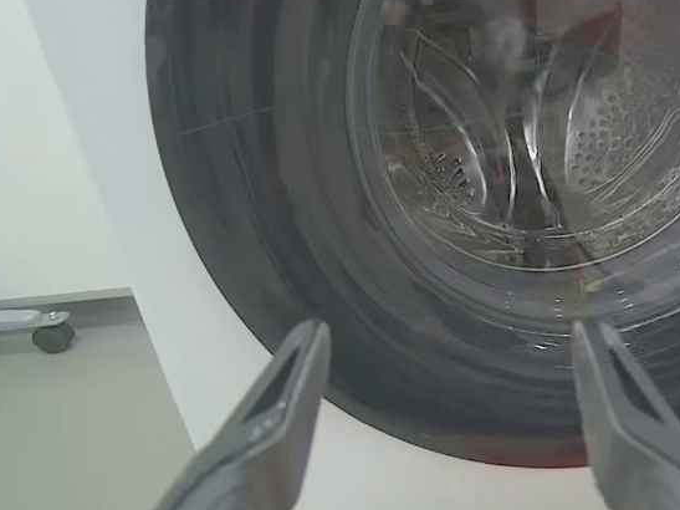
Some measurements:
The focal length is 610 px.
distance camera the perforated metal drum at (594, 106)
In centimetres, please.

Roughly 38.9 cm

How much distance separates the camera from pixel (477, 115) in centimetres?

Roughly 39.2 cm

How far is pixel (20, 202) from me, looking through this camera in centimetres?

Roughly 116.6 cm

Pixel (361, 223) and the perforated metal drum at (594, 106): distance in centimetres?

Roughly 17.3 cm

